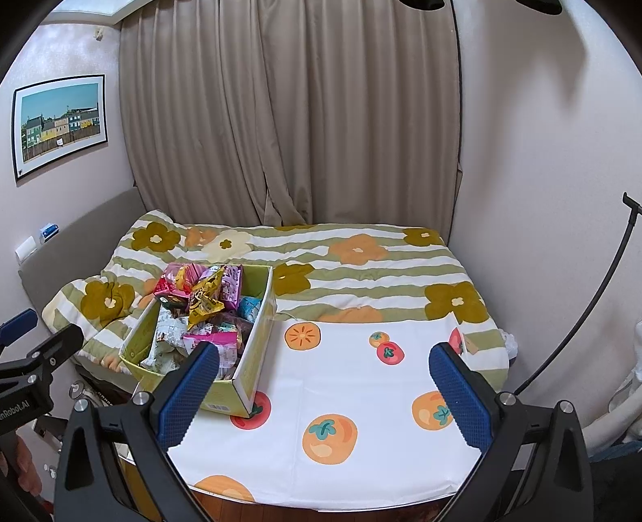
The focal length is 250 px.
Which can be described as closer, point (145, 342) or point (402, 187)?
point (145, 342)

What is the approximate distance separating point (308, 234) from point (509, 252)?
102.5 centimetres

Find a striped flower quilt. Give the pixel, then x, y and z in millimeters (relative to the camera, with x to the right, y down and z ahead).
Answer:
(362, 256), at (194, -21, 1171)

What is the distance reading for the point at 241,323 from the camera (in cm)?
42.5

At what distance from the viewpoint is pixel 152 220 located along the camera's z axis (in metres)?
1.286

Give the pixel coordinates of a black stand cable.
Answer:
(584, 314)

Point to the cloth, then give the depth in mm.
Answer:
(354, 382), 431 mm

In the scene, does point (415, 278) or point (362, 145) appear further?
point (362, 145)

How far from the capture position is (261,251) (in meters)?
1.268

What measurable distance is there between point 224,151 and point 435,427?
66.08 inches

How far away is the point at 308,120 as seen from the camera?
1.308 meters

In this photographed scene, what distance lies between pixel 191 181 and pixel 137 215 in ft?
1.465

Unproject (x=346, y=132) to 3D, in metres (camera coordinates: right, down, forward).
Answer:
(0.148, -0.765, 1.341)

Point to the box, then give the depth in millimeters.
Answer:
(244,387), 338 millimeters

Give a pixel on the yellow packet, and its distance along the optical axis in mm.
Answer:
[205, 301], 379 mm

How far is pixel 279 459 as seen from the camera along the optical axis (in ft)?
0.985

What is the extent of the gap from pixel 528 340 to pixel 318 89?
1.645 meters

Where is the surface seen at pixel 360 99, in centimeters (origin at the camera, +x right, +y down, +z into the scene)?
(22.9, -94.4, 122.4)

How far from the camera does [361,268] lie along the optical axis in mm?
1101

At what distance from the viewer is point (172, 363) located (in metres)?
0.380

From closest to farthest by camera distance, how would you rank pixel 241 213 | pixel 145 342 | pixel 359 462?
pixel 359 462 < pixel 145 342 < pixel 241 213

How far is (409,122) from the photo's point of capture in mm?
1279
